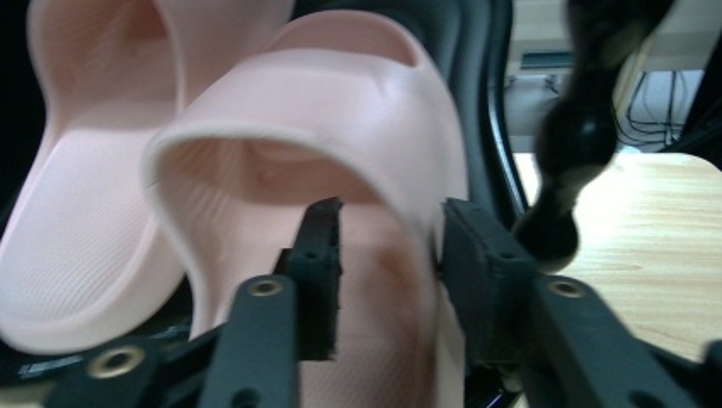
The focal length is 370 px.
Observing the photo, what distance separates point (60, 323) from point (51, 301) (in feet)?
0.036

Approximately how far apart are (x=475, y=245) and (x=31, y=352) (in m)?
0.182

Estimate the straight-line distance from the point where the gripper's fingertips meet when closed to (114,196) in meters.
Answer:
0.141

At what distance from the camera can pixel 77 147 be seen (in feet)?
0.627

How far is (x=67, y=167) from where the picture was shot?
0.607 feet

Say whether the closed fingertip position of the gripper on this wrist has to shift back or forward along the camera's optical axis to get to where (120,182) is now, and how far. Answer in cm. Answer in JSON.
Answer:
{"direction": "forward", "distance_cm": 6.7}

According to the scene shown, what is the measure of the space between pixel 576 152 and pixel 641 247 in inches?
12.35

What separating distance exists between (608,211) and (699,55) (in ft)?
4.127

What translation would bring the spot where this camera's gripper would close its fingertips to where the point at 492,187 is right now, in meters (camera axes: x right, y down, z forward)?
(0.052, -0.014, 0.056)

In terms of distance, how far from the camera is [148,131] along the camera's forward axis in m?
0.193

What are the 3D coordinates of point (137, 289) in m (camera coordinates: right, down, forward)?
(-0.093, 0.036, 0.154)

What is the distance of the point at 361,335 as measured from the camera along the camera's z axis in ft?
0.447

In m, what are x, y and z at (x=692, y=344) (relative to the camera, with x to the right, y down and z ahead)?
(0.220, 0.093, 0.244)

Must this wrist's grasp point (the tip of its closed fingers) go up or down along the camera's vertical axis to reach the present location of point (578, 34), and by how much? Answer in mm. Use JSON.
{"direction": "up", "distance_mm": 37}

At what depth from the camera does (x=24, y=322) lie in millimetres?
149

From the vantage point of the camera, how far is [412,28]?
23.1 centimetres

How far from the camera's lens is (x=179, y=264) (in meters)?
0.165

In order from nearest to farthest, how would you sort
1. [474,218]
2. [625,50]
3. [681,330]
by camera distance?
[625,50] < [474,218] < [681,330]

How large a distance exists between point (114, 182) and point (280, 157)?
3.17 inches

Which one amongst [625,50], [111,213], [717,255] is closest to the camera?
[625,50]

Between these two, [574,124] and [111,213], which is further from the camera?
[111,213]

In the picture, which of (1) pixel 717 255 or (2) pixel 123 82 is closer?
(2) pixel 123 82

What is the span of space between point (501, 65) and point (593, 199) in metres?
0.242

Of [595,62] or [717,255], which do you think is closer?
[595,62]

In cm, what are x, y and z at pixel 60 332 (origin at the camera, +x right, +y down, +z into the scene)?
(-12.0, 5.2, 14.7)

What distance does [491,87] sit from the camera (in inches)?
7.66

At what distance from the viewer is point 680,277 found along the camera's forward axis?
0.937 ft
